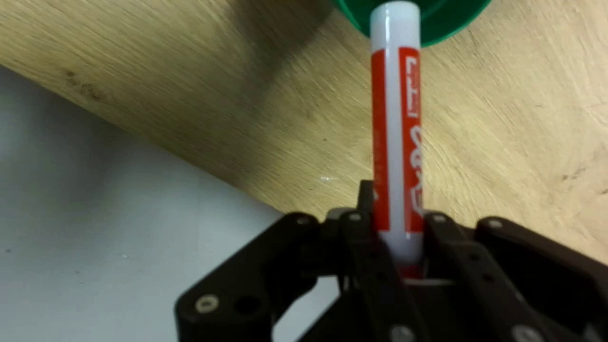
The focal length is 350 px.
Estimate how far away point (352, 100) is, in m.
0.271
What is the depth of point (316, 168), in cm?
30.3
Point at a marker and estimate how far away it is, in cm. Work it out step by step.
Location: (395, 15)
Edge pixels: (373, 138), (421, 138)
Size in the image = 421 - 373 = 48 px
Real size ≈ 1.8 cm
Depth = focal length * real size / size in the image = 350 * 1.8 / 48 = 13.1 cm
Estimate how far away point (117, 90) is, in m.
0.229
